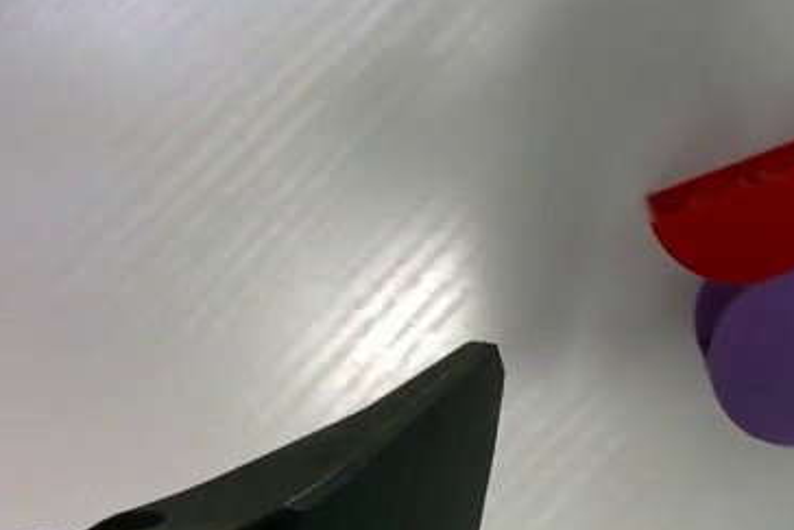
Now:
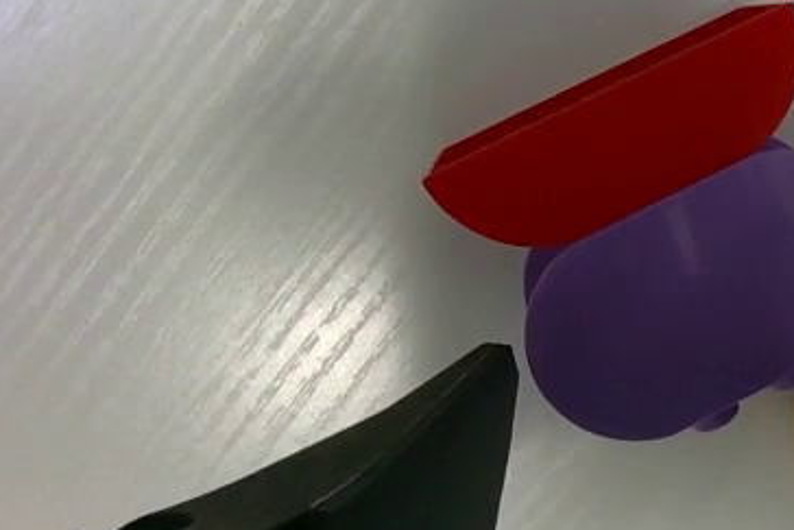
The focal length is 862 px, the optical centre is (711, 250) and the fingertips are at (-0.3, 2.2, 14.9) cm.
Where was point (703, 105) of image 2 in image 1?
out of view
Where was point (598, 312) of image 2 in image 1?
[772, 341]
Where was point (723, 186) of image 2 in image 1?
out of view
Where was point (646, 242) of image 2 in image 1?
out of view
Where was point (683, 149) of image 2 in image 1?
out of view
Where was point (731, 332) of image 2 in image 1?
out of view
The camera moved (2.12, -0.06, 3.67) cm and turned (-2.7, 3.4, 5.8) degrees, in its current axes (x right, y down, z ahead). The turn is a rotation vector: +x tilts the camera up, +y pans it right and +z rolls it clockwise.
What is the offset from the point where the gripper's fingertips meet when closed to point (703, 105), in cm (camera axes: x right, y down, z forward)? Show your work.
Same point in image 1: out of view, so can't triangulate
Depth by eye ≈ 13.5 cm
Right of the camera = (x - centre x) × depth / focal length = (703 - 711) × 13.5 / 862 = -0.1 cm
Down from the camera = (y - centre y) × depth / focal length = (105 - 250) × 13.5 / 862 = -2.3 cm
Offset = (right, down, depth) - fingertips = (-0.1, -2.3, 13.5) - (-0.3, 2.2, 14.9) = (0.2, -4.5, -1.4) cm
Between the fingers? no
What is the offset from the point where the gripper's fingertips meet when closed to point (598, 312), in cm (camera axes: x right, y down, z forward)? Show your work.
Same point in image 1: (772, 341)
Lens distortion: small
Corrected for the turn = (772, 341) rotated by (2.7, -3.4, -5.8) degrees = (727, 296)
Shift in x = 727 - 598 = 129 px
Pixels from centre = 727 - 711 = 16 px
Depth = (focal length × move right - pixels from centre × move ahead) / shift = (862 × 2.12 - 16 × 3.67) / 129 = (1827.44 - 58.72) / 129 = 1768.72 / 129 = 13.7 cm
Right of the camera = (x - centre x) × depth / focal length = (598 - 711) × 13.7 / 862 = -1.8 cm
Down from the camera = (y - centre y) × depth / focal length = (312 - 250) × 13.7 / 862 = 1.0 cm
Offset = (right, down, depth) - fingertips = (-1.8, 1.0, 13.7) - (-0.3, 2.2, 14.9) = (-1.5, -1.2, -1.2) cm
Between the fingers? maybe
